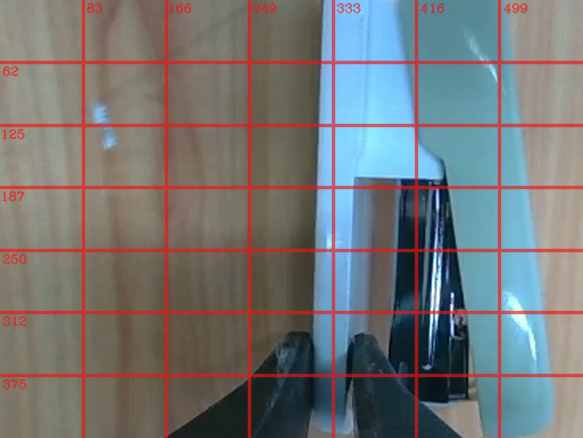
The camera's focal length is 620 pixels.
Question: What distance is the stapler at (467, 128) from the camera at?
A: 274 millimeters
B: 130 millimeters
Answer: B

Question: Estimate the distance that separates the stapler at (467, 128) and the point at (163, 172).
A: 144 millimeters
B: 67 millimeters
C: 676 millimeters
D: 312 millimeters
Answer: B

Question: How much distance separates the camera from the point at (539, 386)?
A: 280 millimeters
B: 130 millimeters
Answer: B

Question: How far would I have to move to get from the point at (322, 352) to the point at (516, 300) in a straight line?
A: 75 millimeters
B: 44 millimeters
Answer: B

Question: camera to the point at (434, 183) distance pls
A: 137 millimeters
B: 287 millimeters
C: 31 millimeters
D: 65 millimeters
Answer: A

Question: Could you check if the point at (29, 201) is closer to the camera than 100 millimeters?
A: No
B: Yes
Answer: A

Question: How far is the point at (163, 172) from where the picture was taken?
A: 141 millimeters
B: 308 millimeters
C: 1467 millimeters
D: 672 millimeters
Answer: A

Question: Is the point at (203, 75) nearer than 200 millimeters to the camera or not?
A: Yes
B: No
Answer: A

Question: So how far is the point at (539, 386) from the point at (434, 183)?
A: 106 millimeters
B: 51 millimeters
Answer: B

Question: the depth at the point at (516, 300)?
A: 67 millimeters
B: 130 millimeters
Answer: B

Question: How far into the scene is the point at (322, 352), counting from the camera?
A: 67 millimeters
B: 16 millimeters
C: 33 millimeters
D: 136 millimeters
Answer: D

